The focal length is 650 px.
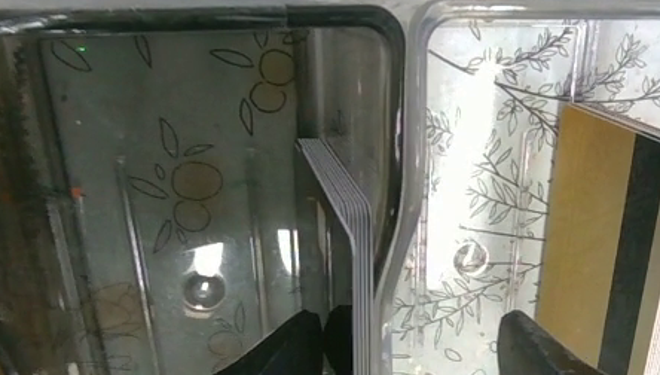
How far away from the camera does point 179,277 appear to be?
0.18 meters

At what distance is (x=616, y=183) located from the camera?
15.8cm

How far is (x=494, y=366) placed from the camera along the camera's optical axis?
0.706ft

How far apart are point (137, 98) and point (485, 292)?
11.8 centimetres

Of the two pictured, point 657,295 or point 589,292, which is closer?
point 657,295

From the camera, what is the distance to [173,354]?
19.3 cm

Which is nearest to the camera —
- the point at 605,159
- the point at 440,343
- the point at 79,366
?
the point at 605,159

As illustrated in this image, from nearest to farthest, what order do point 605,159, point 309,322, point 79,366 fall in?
point 309,322 < point 605,159 < point 79,366

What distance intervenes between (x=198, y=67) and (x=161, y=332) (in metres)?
0.08

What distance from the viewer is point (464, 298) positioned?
8.03 inches

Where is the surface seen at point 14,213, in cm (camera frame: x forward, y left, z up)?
(16.4, 7.5, -0.7)

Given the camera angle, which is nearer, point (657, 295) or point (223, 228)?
point (657, 295)

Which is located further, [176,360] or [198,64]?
[176,360]

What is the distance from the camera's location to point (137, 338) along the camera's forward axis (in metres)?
0.19

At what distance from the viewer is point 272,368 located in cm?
10.4

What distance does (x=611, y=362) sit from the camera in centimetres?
16.2

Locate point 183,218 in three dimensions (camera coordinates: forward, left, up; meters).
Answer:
(0.180, 0.039, -0.009)

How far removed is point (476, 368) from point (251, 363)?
0.418ft

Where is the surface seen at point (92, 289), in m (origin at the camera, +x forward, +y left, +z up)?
(0.182, 0.064, -0.028)

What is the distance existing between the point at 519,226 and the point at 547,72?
0.05 metres

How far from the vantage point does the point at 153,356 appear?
0.19 metres

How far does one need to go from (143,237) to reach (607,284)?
126 mm

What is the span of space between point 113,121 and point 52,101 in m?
0.01
